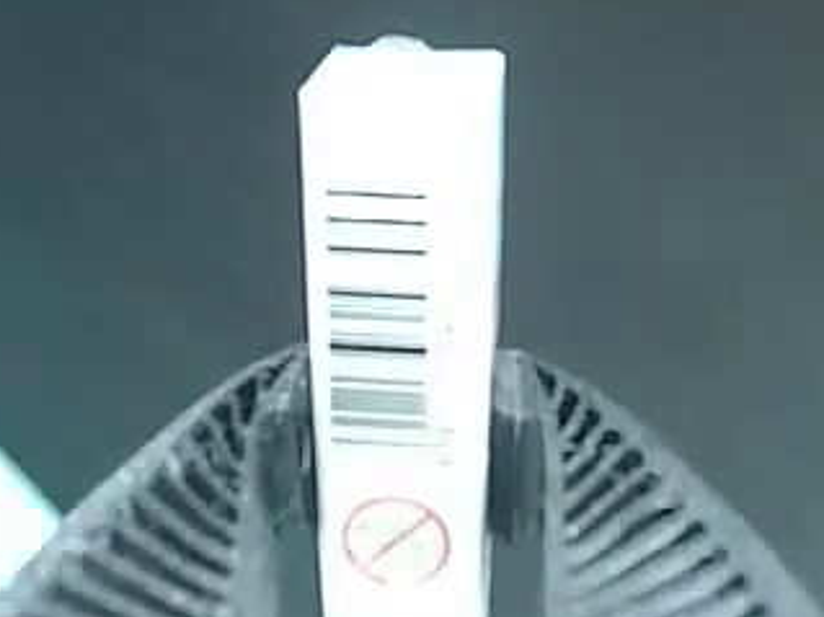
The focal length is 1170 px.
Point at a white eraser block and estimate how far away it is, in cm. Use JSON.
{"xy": [404, 246], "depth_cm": 11.4}
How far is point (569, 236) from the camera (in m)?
0.342
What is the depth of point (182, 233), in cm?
33.9
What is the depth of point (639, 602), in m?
0.094
